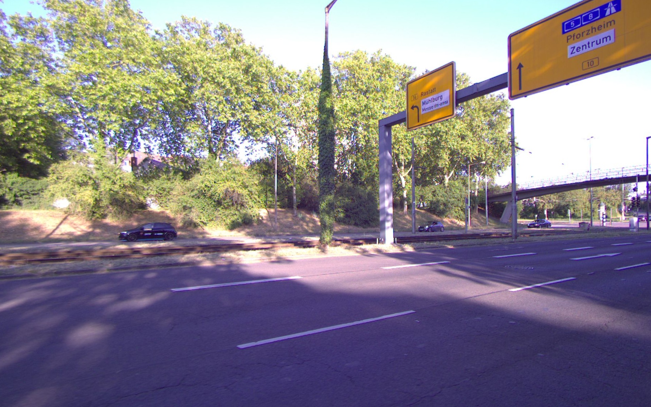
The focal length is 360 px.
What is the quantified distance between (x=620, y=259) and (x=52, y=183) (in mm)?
44547

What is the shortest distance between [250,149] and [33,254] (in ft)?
102

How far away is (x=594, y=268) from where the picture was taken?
33.7ft

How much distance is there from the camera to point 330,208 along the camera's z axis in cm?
1486

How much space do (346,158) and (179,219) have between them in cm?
2808

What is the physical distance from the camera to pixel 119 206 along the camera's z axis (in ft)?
114

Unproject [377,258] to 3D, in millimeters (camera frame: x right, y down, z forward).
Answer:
(1840, 1853, 12383)

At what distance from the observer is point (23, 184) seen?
33.8 metres

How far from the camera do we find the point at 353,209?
154 feet

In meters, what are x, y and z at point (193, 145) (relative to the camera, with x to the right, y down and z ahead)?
(-12.94, -5.44, 35.34)

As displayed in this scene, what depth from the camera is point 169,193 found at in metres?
36.9

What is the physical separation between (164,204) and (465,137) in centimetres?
4602

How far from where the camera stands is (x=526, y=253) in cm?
1406

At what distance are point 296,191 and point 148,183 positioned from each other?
16.6 metres

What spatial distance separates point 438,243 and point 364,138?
32218mm

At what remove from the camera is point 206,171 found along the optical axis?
3875cm

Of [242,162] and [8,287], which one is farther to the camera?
[242,162]

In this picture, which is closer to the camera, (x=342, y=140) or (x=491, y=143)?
(x=342, y=140)

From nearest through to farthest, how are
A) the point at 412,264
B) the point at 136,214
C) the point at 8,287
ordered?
1. the point at 8,287
2. the point at 412,264
3. the point at 136,214

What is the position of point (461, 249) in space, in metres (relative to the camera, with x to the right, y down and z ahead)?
(6.00, 1.95, 15.65)

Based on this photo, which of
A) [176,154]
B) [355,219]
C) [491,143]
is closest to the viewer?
[176,154]

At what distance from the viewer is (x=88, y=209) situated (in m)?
32.4
